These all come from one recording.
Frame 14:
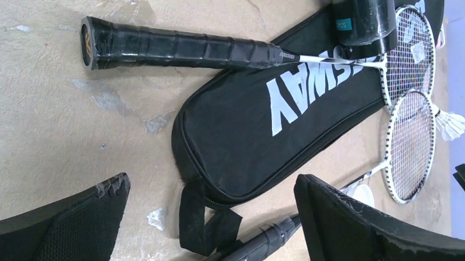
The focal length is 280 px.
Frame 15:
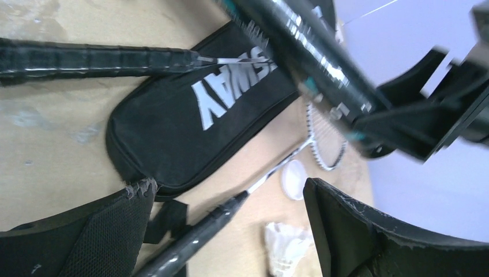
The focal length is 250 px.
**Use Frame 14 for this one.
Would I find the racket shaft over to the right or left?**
left

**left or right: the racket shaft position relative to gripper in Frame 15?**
left

